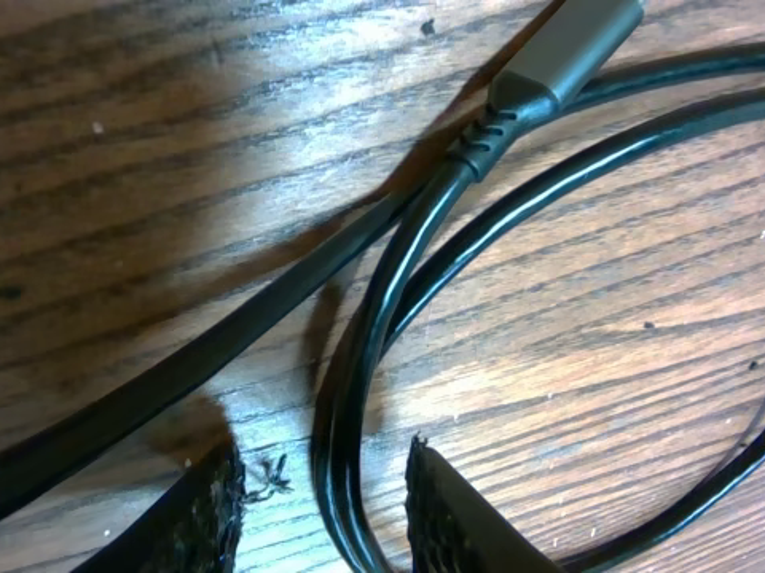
Question: How far are the tips of the gripper jaws from the grey plug seen at column 568, row 56 (cm)? Roughly is fine. Leave out the unit.
Answer: 8

